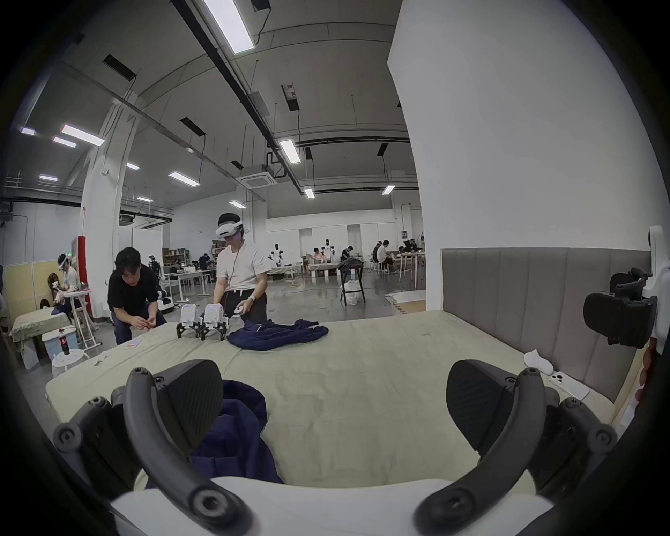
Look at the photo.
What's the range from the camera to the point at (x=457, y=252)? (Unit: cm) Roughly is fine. It's about 94 cm away.
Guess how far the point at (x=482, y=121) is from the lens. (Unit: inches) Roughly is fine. The camera is 24 in from the point at (x=482, y=121).
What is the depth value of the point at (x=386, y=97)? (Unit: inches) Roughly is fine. Looks like 161 in.
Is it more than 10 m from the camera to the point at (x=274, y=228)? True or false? False
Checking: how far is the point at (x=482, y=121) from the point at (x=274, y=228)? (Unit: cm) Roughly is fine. Best guess: 786 cm.
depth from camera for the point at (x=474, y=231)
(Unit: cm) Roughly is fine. Maybe 89 cm.
